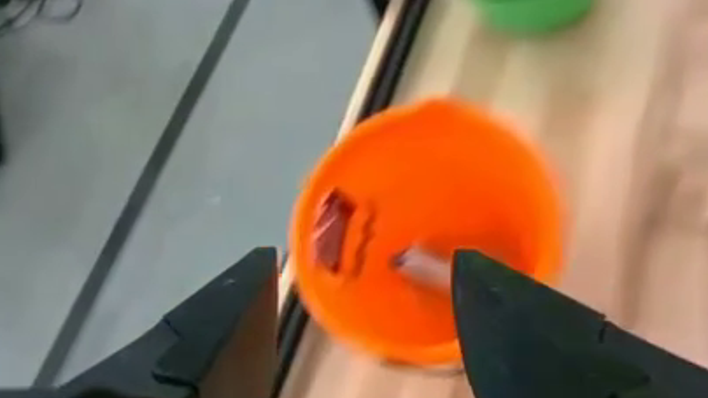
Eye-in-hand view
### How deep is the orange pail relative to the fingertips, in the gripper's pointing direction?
About 0.329 metres along the axis.

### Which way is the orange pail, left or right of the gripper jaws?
Easy: right.

